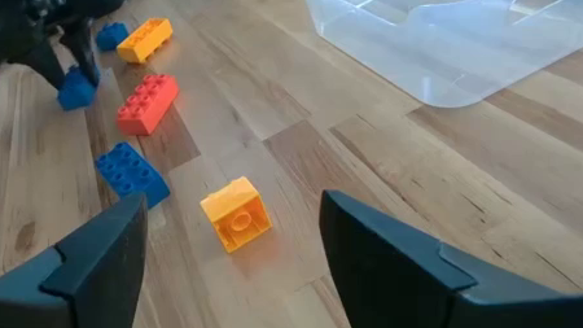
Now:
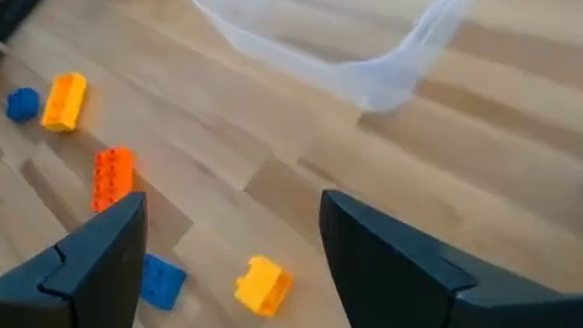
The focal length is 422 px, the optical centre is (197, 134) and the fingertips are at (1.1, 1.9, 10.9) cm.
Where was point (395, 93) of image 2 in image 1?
[464, 96]
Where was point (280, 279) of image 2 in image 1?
[252, 209]
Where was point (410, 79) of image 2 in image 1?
[486, 86]
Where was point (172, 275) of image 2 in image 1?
[157, 184]
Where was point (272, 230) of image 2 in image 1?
[272, 179]
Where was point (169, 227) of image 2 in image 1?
[175, 152]
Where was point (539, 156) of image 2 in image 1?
out of view
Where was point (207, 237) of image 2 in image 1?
[207, 169]
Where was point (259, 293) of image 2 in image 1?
[222, 210]
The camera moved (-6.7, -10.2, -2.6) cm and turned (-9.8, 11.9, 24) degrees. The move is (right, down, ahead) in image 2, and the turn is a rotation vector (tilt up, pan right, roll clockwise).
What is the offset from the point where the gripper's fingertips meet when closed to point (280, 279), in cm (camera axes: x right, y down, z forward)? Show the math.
Same point in image 1: (252, 209)
Lens distortion: small
Without the rotation = (252, 209) rotated by (9.8, -11.9, -24) degrees = (177, 127)
Disparity in y = 127 - 279 = -152 px
Pixels from centre = 127 - 134 = -7 px
Depth = (focal length * move down - pixels from centre * move ahead) / disparity = (422 * (-10.2) - (-7) * (-2.6)) / (-152) = (-4304.4 - 18.2) / (-152) = -4322.6 / (-152) = 28.4 cm
Right of the camera = (x - centre x) * depth / focal length = (280 - 197) * 28.4 / 422 = 5.6 cm
Down from the camera = (y - centre y) * depth / focal length = (279 - 134) * 28.4 / 422 = 9.8 cm
From the fingertips = (right, down, depth) - fingertips = (5.6, 9.8, 28.4) - (1.1, 1.9, 10.9) = (4.5, 7.9, 17.5) cm
If I closed now, would that point be between the fingertips? no
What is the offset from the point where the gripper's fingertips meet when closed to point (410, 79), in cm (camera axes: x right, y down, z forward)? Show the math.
Same point in image 1: (486, 86)
Lens distortion: small
Without the rotation = (486, 86) rotated by (9.8, -11.9, -24) degrees = (331, -71)
Disparity in y = -71 - 79 = -150 px
Pixels from centre = -71 - 134 = -205 px
Depth = (focal length * move down - pixels from centre * move ahead) / disparity = (422 * (-10.2) - (-205) * (-2.6)) / (-150) = (-4304.4 - 533) / (-150) = -4837.4 / (-150) = 32.2 cm
Right of the camera = (x - centre x) * depth / focal length = (410 - 197) * 32.2 / 422 = 16.3 cm
Down from the camera = (y - centre y) * depth / focal length = (79 - 134) * 32.2 / 422 = -4.2 cm
From the fingertips = (right, down, depth) - fingertips = (16.3, -4.2, 32.2) - (1.1, 1.9, 10.9) = (15.2, -6.1, 21.3) cm
If I closed now, would that point be between the fingertips? no
